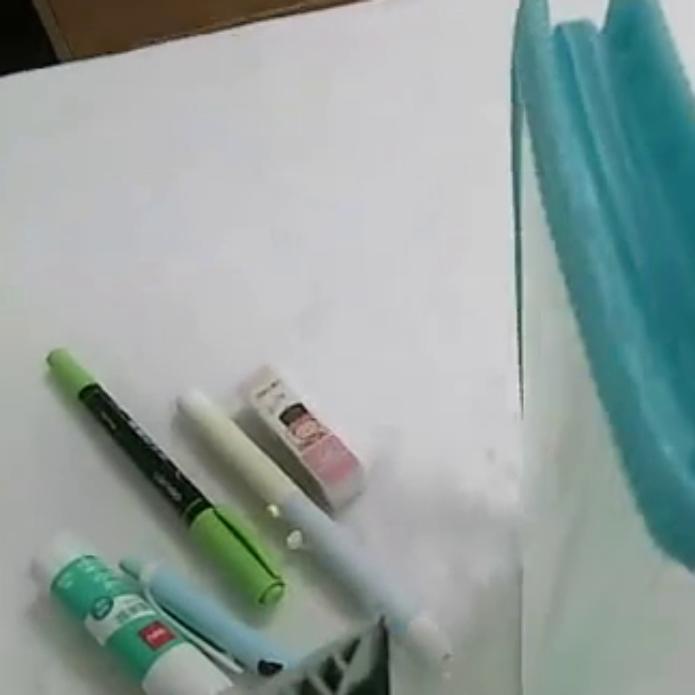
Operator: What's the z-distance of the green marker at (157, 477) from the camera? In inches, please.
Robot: About 12.3 in.
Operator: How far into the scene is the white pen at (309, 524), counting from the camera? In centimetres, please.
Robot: About 30.4 cm.
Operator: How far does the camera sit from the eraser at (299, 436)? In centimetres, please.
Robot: About 31.2 cm.
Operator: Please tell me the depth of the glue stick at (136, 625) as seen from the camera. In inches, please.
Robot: About 11.1 in.
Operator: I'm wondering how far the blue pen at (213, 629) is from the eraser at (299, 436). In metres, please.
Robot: About 0.066 m.
